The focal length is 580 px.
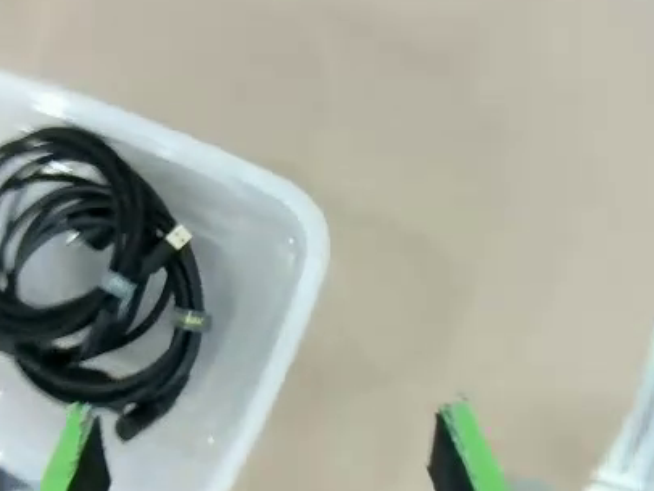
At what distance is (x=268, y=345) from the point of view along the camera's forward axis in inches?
15.31

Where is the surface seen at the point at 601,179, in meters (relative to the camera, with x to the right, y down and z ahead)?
(0.192, -0.047, 0.377)

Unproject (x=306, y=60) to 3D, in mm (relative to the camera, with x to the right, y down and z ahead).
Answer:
(-12, -129, 394)

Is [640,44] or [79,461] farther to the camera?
[640,44]

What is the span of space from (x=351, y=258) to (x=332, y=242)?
1.7 centimetres

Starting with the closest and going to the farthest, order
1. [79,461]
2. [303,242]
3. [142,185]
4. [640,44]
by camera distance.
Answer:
1. [79,461]
2. [303,242]
3. [142,185]
4. [640,44]

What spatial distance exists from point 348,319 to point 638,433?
354mm

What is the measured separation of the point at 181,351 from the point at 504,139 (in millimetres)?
253

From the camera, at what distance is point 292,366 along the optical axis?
39.2 cm

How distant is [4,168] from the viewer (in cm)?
38.3

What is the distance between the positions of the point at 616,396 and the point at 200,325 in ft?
0.951

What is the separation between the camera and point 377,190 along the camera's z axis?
389 millimetres

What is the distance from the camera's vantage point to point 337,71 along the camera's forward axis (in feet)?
1.285

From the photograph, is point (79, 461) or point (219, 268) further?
point (219, 268)

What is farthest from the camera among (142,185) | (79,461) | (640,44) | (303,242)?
(640,44)

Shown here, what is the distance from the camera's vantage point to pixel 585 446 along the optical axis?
1.227 feet

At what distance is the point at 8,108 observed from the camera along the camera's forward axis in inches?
15.03

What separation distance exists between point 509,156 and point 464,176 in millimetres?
35

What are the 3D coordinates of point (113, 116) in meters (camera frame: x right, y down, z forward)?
(-0.110, -0.068, 0.286)

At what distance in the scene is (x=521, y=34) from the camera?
381 mm

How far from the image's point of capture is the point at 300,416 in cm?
39.1

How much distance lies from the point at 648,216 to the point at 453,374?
0.179 meters

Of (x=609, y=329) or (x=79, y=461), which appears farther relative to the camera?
(x=609, y=329)
